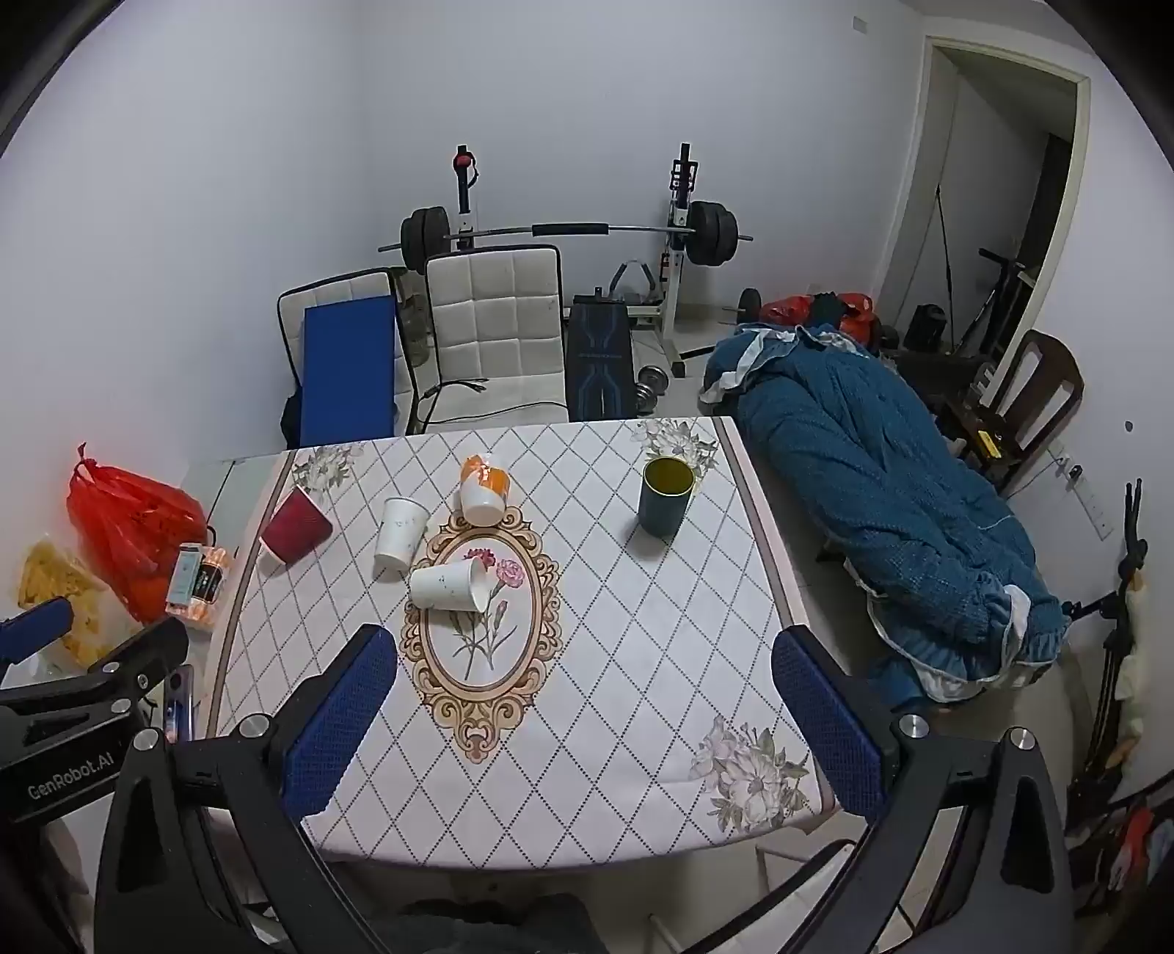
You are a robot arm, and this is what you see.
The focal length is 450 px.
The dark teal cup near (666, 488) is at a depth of 0.62 metres.
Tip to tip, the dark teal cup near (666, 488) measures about 0.11 metres.
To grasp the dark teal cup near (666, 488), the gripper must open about 0.06 metres.
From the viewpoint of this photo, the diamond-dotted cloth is 0.56 metres away.
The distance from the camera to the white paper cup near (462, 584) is 0.53 metres.
